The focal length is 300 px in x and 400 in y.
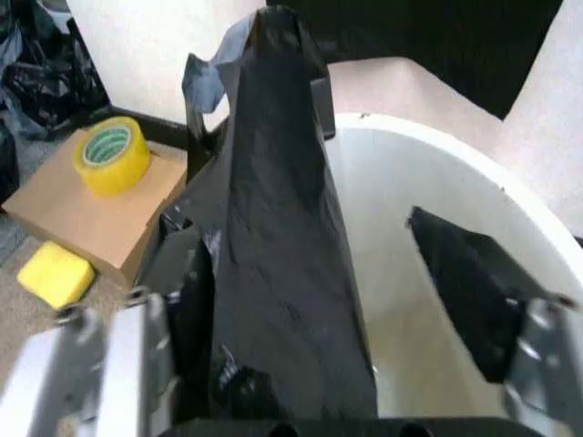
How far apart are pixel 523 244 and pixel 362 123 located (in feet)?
0.414

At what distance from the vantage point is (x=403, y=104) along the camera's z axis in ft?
1.351

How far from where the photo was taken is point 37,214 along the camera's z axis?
1.700 feet

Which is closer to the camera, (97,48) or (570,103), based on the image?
(570,103)

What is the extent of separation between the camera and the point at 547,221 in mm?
180

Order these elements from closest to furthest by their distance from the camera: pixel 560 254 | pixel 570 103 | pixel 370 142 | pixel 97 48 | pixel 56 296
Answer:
pixel 560 254 < pixel 370 142 < pixel 570 103 < pixel 56 296 < pixel 97 48

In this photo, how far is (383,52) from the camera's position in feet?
1.225

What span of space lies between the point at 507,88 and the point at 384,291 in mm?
197

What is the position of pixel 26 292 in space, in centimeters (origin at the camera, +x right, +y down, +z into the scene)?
(-44.8, 9.3, 50.7)

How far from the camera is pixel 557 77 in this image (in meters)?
0.323

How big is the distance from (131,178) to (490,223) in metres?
0.533

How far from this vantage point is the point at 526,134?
14.49 inches

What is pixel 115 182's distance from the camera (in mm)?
514

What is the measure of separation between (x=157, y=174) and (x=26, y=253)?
0.272 meters

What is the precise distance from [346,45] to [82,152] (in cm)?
47.7

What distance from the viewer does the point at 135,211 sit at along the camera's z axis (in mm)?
501

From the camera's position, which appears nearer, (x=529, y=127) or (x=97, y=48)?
(x=529, y=127)

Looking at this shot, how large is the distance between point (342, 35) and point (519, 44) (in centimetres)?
18.0

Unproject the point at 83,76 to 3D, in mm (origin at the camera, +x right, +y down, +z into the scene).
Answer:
(-518, -276, 748)

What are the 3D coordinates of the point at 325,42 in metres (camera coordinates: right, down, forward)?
(0.048, -0.165, 0.364)

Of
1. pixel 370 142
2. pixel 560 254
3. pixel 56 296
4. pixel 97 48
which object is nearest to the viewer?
pixel 560 254

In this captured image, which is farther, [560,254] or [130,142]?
[130,142]

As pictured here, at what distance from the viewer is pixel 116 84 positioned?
64.2 cm
